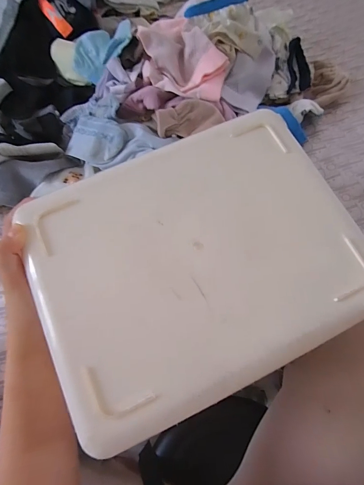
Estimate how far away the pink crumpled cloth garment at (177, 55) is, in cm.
46.7
